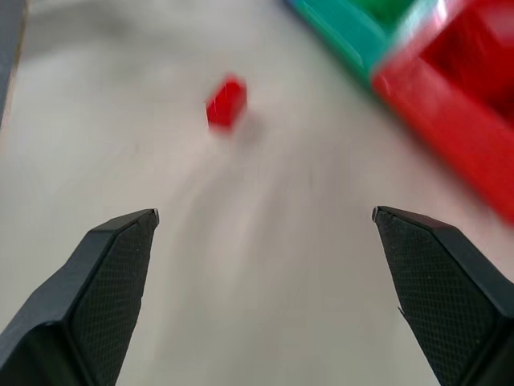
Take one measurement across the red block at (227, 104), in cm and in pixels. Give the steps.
Physical size ≈ 2.1 cm
Edges: (212, 95), (240, 112)
Apparent size = √((240 - 212)² + (112 - 95)²) = 33 px
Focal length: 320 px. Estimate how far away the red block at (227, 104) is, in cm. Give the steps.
Distance = focal length × physical size / apparent size = 320 × 2.1 / 33 = 20.4 cm
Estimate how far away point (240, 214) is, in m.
0.173
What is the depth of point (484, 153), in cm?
14.5
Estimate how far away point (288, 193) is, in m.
0.181
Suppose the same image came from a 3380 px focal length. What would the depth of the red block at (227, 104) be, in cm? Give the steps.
Distance = focal length × physical size / apparent size = 3380 × 2.1 / 33 = 215.1 cm
